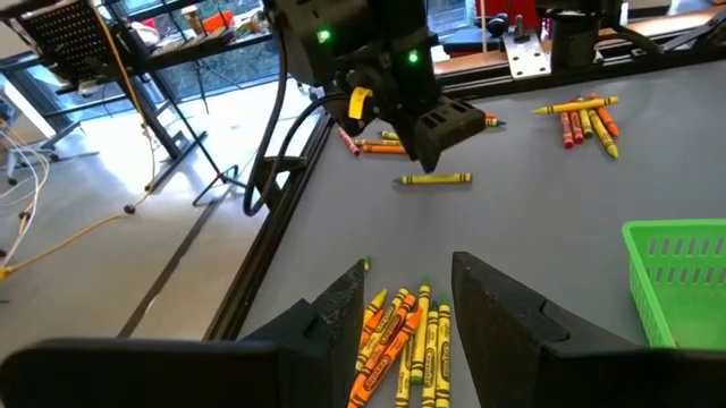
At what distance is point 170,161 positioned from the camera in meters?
2.72

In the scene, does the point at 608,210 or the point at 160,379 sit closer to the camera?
the point at 160,379

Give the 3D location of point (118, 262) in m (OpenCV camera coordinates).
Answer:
(-1.336, 0.295, 1.961)

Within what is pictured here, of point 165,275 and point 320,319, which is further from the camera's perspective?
point 165,275

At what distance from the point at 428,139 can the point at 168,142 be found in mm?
2801

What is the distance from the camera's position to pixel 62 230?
2402 mm

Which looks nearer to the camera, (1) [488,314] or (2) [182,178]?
(1) [488,314]

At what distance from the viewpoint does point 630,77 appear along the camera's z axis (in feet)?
1.54

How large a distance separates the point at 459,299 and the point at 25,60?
4.50m

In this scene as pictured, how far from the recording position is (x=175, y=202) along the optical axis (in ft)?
7.52

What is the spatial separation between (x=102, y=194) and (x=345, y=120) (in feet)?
9.86

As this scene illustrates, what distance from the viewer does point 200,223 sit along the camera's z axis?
2029 millimetres

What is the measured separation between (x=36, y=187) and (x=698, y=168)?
4.14 metres

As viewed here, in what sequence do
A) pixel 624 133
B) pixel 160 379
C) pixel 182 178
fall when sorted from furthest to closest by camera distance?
pixel 182 178, pixel 624 133, pixel 160 379

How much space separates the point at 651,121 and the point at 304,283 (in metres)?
0.41

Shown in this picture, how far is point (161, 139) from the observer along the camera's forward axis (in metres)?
2.61

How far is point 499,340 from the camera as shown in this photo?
0.236 feet

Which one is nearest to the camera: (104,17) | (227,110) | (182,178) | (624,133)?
(624,133)

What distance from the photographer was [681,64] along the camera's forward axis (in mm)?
457

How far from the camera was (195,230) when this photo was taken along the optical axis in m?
1.99

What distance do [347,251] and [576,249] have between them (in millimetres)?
207

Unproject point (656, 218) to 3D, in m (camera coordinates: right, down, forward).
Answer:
(0.245, 0.009, 0.307)

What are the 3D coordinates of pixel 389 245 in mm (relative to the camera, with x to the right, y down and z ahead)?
(23, 37, 365)
